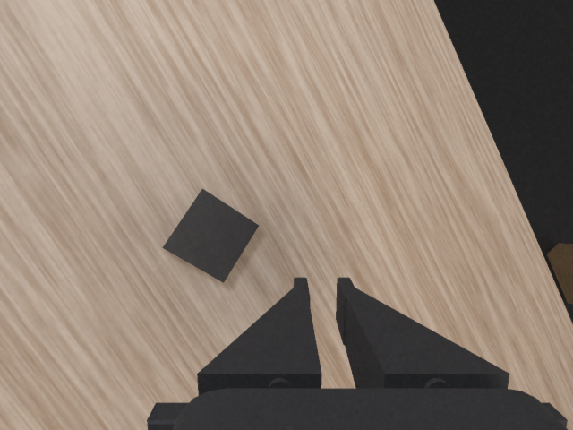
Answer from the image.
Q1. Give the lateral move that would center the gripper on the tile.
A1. 0.072 meters left

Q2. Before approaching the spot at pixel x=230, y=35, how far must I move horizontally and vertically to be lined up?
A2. 0.061 meters left; 0.155 meters up

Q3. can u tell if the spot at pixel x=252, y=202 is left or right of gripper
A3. left

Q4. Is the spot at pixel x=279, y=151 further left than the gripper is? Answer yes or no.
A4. yes

